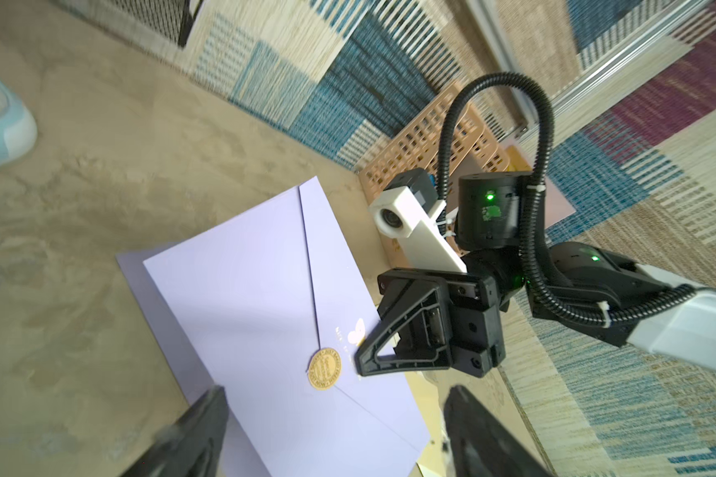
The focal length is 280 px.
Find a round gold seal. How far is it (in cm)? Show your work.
Location: (324, 364)
Endpoints: (324, 348), (324, 389)
Apparent size = 389 - 348 = 41 px
Physical size ~ 2.6 cm
Depth = focal length * physical size / apparent size = 280 * 2.6 / 41 = 17.8 cm
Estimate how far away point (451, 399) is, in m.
0.097
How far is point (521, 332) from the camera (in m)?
0.707
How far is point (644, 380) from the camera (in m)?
0.547
